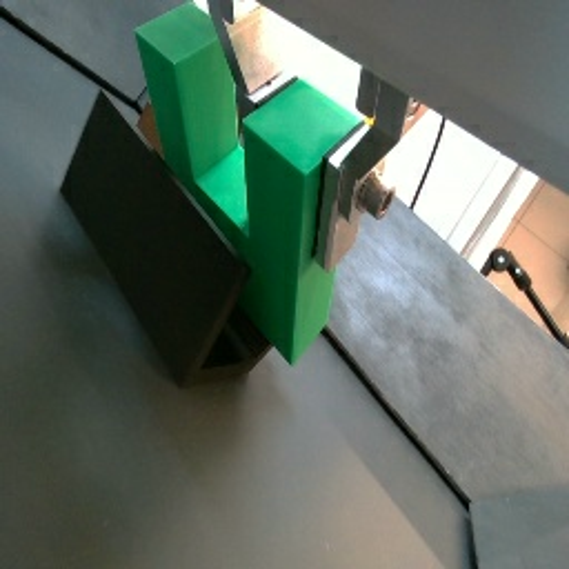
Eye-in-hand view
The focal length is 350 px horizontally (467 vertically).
Tell me: the point at x=163, y=301 or the point at x=463, y=481, which is nearer the camera? Reply in plain English. -> the point at x=163, y=301
Given 160 mm, is the point at x=256, y=54 nearer the camera than that? Return a boolean. -> true
i need the depth for the point at x=258, y=201
I need it in mm. Reply in plain English. -> Somewhere near 127 mm.
The point at x=314, y=376 or the point at x=323, y=523: which one is nearer the camera? Reply in plain English. -> The point at x=323, y=523, I think.
Along the viewing direction, how far away is the point at x=78, y=58? I need it in mm. Reply in plain English. -> The camera is 422 mm from the point at x=78, y=58.
